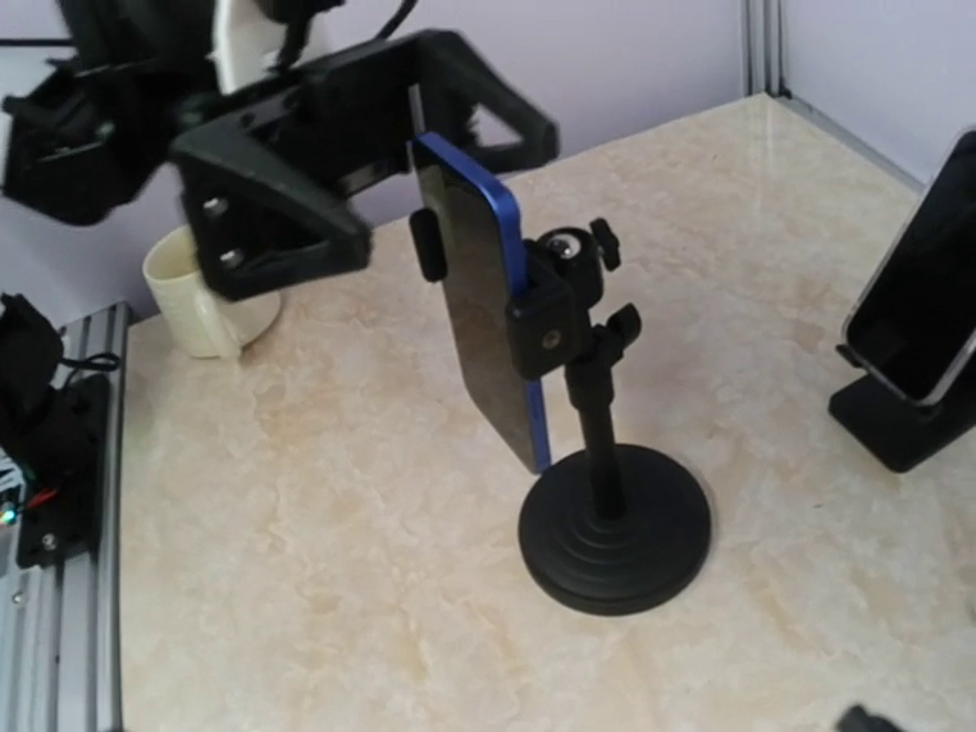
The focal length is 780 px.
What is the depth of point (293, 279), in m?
0.264
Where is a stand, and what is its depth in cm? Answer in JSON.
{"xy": [903, 435], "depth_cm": 44.1}
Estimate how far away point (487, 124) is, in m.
0.769
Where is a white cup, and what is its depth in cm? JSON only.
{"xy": [211, 327], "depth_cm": 60.8}
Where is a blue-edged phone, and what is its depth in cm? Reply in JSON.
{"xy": [476, 209], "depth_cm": 26.9}
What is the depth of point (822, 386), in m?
0.492
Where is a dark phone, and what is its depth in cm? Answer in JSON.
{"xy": [909, 331], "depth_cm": 40.6}
